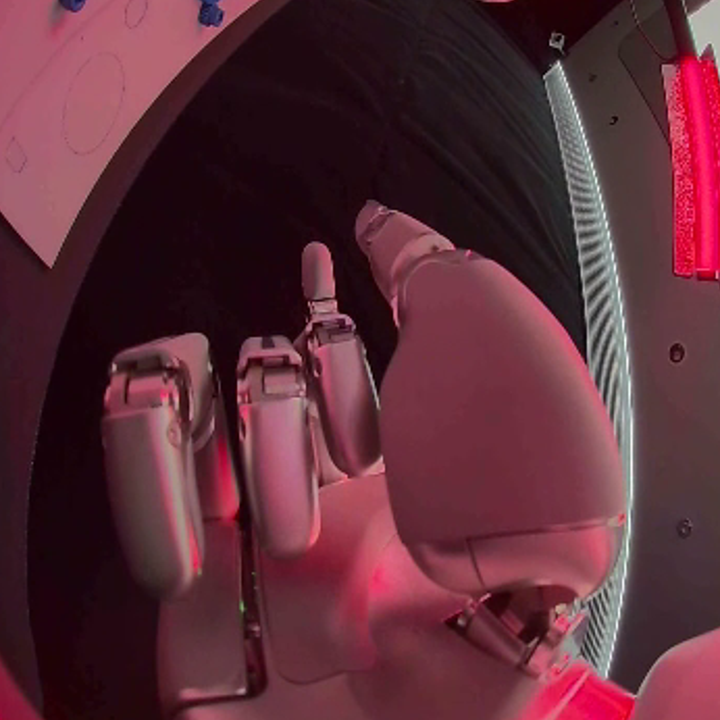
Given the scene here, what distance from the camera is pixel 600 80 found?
1126 mm

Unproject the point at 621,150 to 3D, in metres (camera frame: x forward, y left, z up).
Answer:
(1.021, -1.595, 0.984)

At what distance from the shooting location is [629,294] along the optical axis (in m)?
0.969

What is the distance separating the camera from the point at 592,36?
3.721 ft

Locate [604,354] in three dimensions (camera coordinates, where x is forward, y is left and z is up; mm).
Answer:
(983, -1116, -21)

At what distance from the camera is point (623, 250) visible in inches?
39.88

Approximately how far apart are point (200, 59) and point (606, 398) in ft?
5.000

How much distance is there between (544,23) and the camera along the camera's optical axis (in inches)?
51.48

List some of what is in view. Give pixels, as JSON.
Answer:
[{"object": "board", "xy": [50, 84]}]

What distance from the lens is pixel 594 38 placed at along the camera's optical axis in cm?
112.4

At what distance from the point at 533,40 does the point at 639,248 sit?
188.4 centimetres

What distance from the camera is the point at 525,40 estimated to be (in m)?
1.468

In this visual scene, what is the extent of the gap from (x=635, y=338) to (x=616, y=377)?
19.6cm

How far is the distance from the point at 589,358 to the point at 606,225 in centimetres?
72.3

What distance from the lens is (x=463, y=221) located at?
32.31 inches
